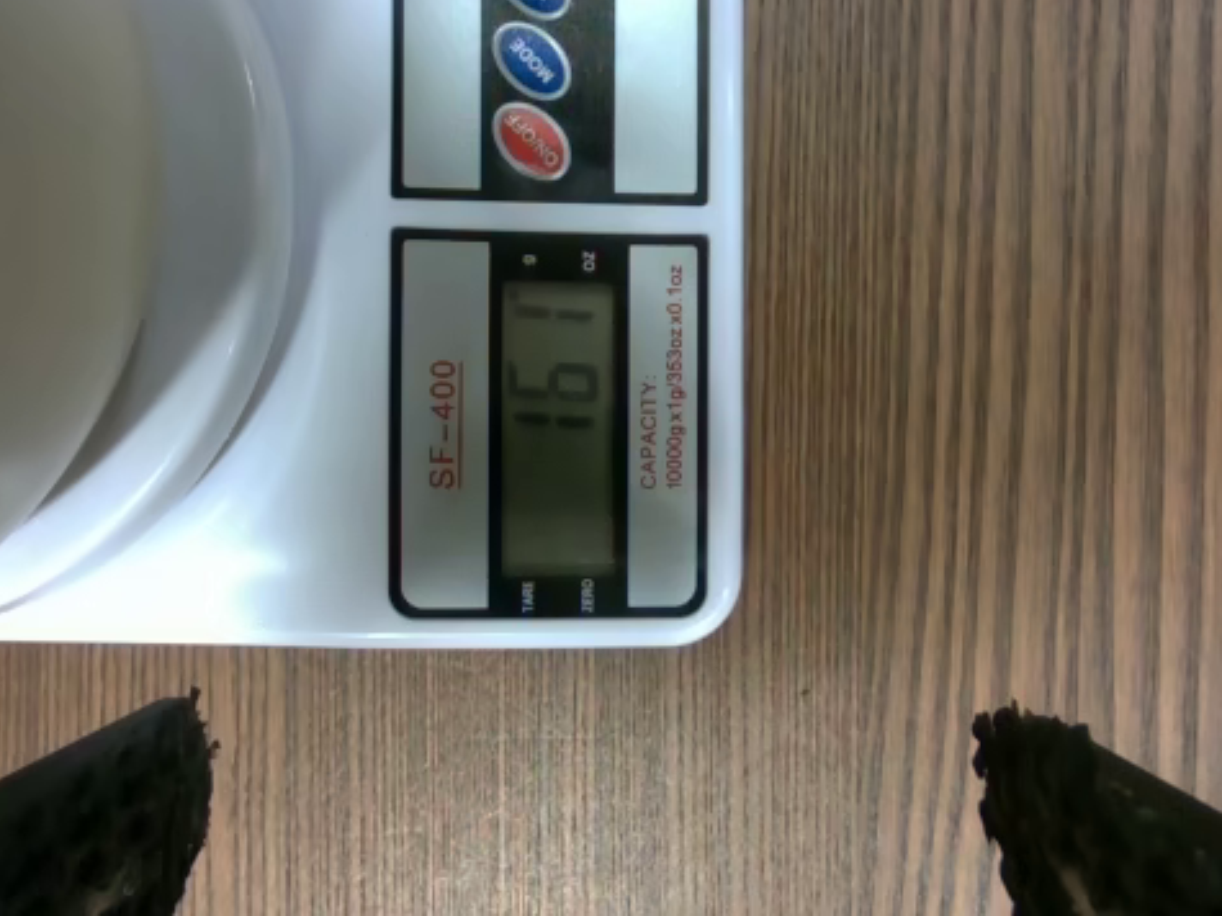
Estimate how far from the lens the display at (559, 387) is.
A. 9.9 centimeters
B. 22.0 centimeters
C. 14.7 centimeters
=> C
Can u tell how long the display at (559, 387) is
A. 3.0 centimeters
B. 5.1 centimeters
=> B
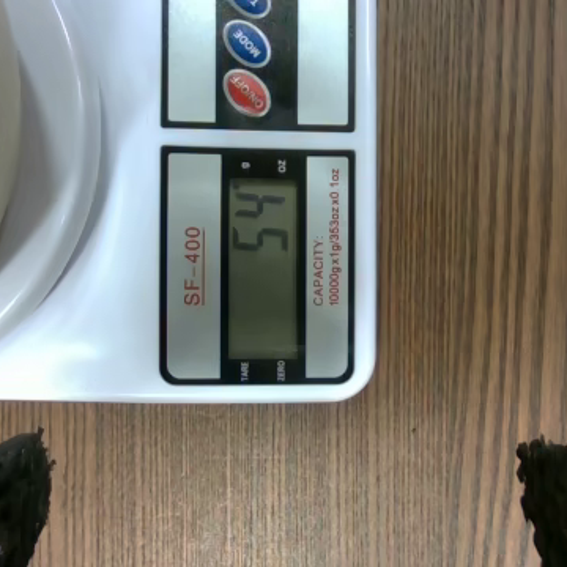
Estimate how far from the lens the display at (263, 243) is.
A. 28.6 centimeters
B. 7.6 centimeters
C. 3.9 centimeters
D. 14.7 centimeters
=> D
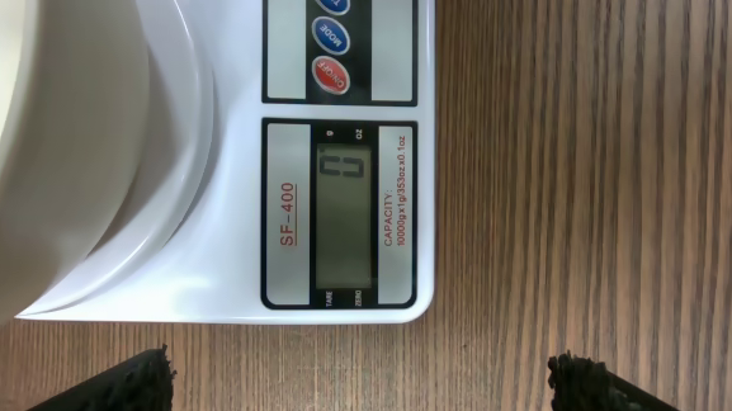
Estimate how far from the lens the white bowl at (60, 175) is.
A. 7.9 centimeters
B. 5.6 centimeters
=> A
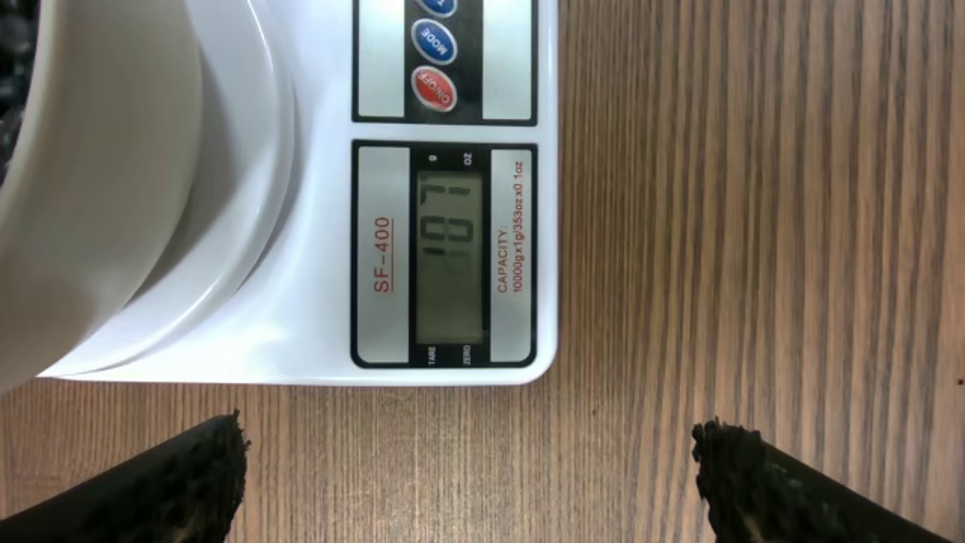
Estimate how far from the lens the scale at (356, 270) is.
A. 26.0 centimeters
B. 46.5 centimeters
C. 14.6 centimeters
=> C
